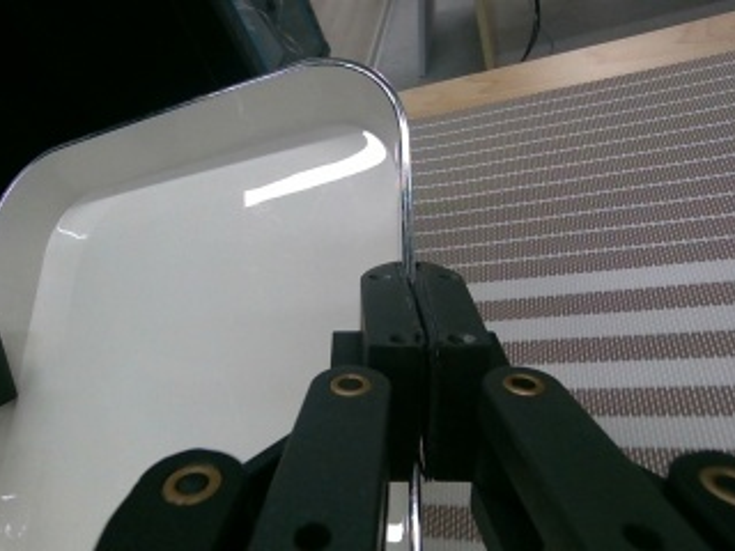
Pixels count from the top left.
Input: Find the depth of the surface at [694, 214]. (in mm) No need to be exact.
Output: about 224 millimetres
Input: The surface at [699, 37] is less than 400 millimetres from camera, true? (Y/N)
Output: Y
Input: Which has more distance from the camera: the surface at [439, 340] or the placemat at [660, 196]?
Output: the placemat at [660, 196]
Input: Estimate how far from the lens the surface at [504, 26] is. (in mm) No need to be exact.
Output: about 1441 millimetres
